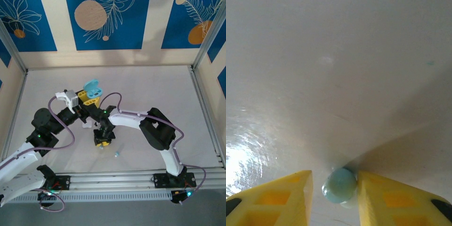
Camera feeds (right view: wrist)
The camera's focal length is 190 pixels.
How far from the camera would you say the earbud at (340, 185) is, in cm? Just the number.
8.8
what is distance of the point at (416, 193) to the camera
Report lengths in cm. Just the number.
6.8
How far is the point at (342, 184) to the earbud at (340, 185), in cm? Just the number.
0.1
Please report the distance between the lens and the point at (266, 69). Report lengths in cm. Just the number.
7.4
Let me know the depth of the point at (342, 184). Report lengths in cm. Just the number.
8.8
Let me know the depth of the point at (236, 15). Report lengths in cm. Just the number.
6.3
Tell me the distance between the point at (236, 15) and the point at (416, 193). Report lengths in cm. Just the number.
9.1
